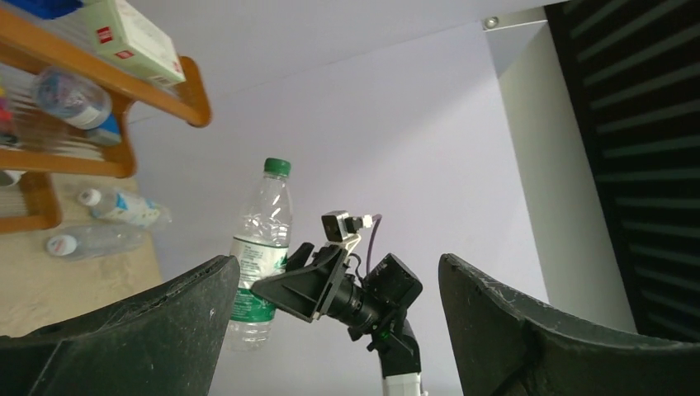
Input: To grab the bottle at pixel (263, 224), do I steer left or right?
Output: The bottle at pixel (263, 224)? left.
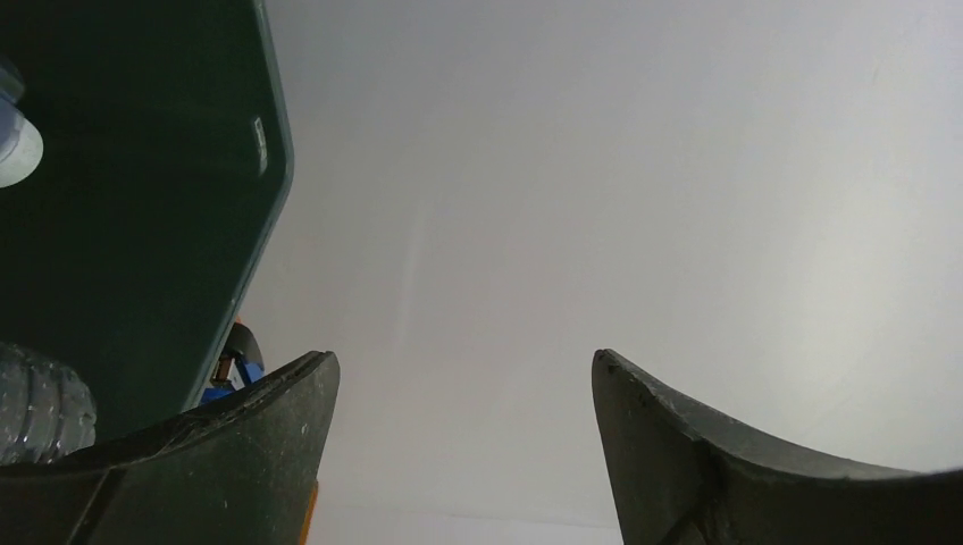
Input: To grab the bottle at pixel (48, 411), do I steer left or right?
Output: The bottle at pixel (48, 411)? left.
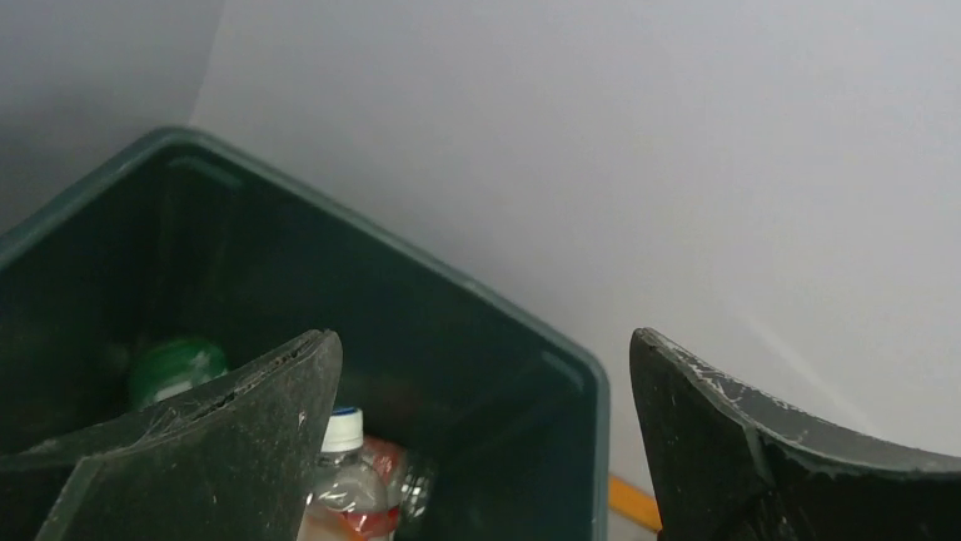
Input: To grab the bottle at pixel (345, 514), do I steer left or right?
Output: The bottle at pixel (345, 514)? left.
